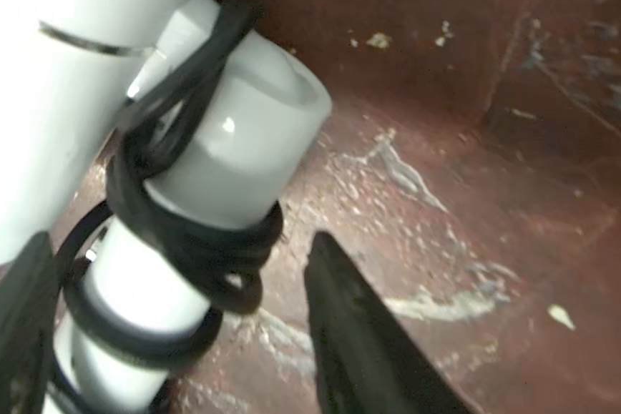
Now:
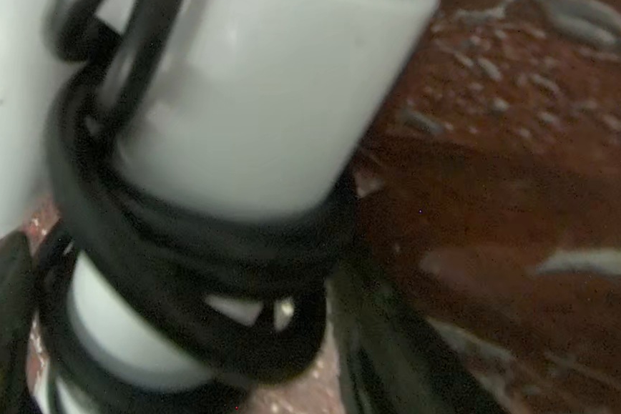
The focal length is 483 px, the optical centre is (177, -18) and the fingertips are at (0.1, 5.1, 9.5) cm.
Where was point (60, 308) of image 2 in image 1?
[79, 287]
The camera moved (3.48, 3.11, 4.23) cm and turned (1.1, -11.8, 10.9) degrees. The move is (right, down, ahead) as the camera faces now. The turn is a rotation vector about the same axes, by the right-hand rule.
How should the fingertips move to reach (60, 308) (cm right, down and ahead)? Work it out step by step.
In image 1: (79, 287)
Lens distortion: small
Corrected for the turn = (79, 287) rotated by (-1.1, 11.8, -10.9) degrees = (239, 301)
Parallax in x = 239 − 60 = 179 px
Pixels from centre = 239 − 177 = 62 px
Depth = (focal length × move right − pixels from centre × move ahead) ÷ parallax = (483 × 3.48 − 62 × 4.23) ÷ 179 = (1680.84 − 262.26) ÷ 179 = 1418.58 ÷ 179 = 7.9 cm
Right of the camera ≈ -1.9 cm
Down from the camera ≈ 5.0 cm
From the fingertips = (right, down, depth) − fingertips = (-1.9, 5.0, 7.9) − (0.1, 5.1, 9.5) = (-2.0, -0.1, -1.6) cm
If I closed now, would that point be between the fingertips? yes
